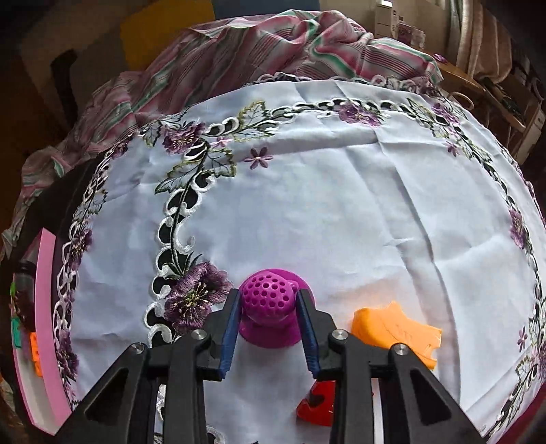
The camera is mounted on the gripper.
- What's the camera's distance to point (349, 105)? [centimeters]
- 23.1 cm
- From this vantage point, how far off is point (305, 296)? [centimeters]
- 10.8 cm
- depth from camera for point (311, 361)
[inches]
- 2.9 in
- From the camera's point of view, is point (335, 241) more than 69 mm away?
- yep
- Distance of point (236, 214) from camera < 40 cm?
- yep
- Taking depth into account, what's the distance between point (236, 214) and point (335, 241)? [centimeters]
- 8.5 cm
